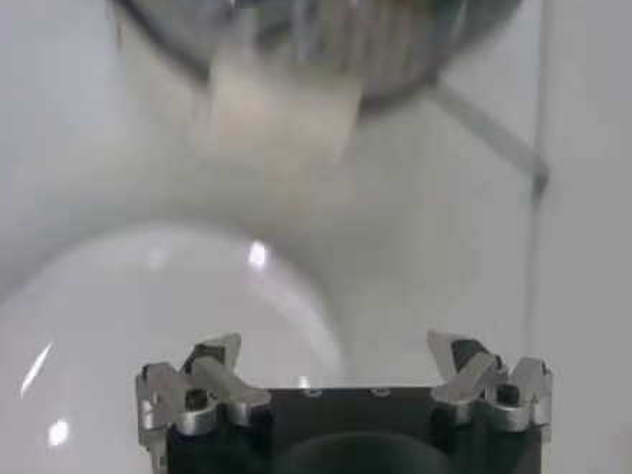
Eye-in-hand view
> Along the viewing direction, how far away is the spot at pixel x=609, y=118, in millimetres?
591 mm
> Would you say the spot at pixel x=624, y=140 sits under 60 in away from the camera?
yes
